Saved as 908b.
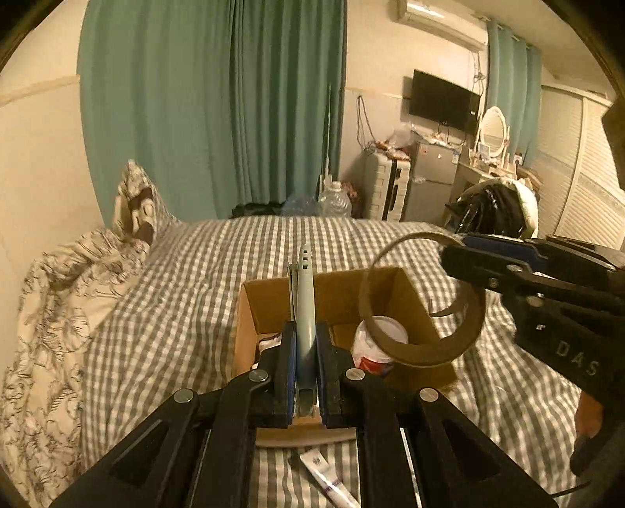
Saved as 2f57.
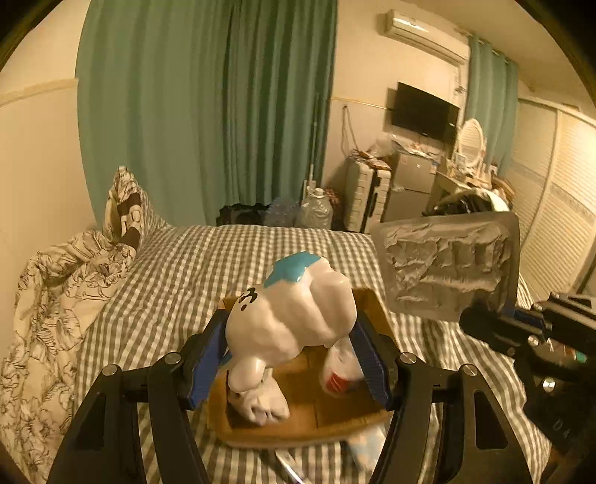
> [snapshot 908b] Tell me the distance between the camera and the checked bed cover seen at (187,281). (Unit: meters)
~0.41m.
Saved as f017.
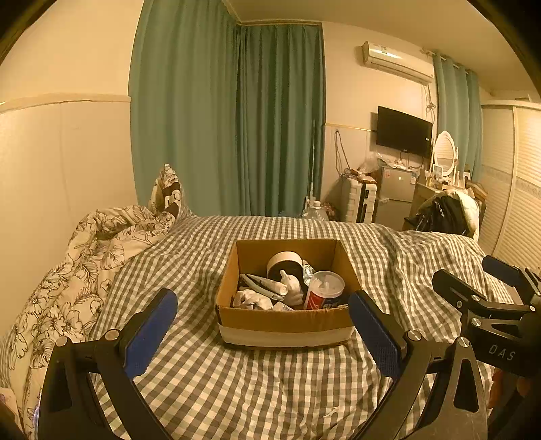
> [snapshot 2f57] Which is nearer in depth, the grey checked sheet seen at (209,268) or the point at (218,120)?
The grey checked sheet seen at (209,268).
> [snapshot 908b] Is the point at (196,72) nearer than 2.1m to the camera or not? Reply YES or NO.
YES.
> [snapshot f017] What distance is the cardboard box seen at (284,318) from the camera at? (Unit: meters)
~0.27m.
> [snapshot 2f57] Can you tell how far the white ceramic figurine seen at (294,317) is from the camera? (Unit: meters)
~0.09m.
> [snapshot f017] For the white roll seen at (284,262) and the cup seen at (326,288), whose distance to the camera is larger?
The white roll.
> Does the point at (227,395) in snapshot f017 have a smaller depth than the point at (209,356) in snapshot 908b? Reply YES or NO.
YES.
